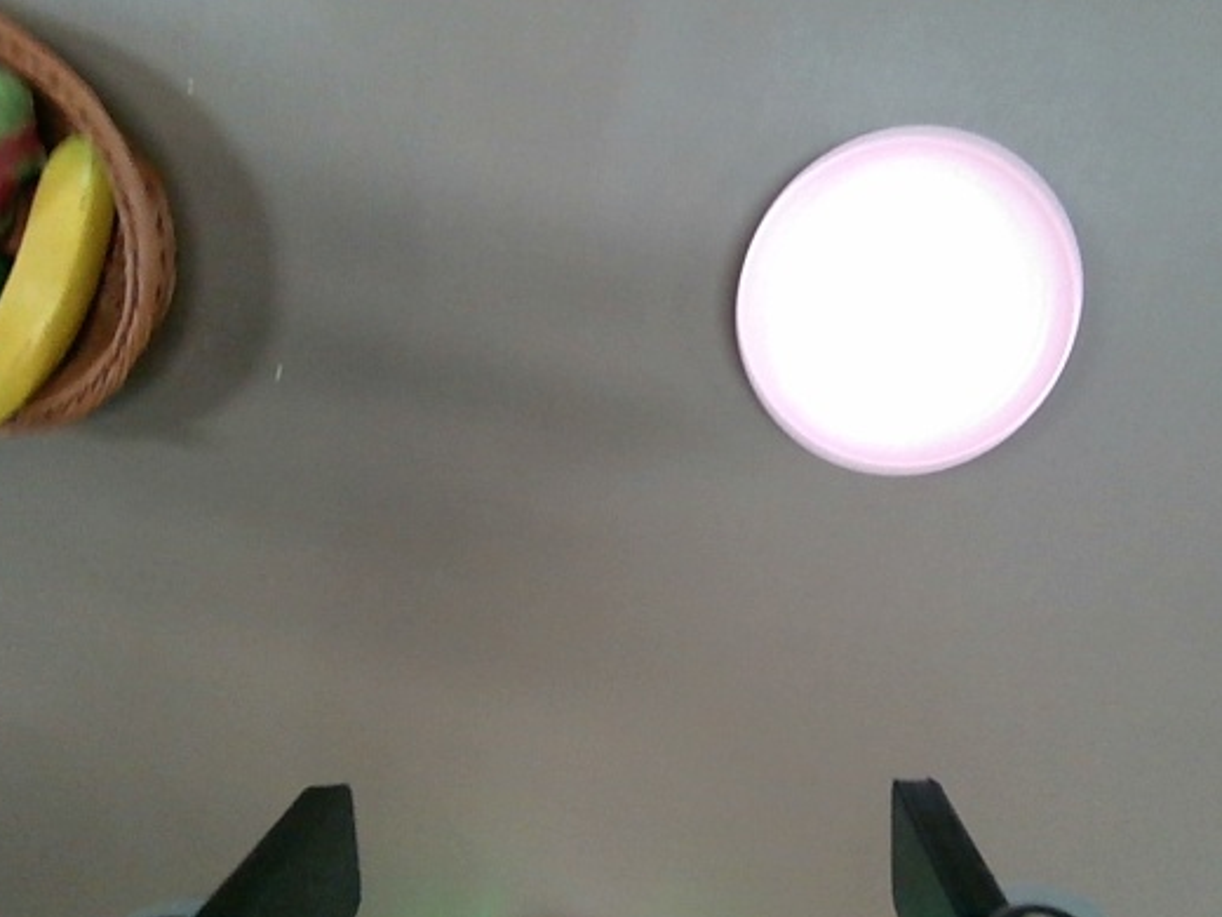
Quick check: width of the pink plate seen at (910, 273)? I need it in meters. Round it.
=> 0.20 meters
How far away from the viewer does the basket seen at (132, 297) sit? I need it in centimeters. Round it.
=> 51 centimeters
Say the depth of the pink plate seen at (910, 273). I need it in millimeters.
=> 532 millimeters
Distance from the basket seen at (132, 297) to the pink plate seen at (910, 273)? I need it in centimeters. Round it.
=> 45 centimeters
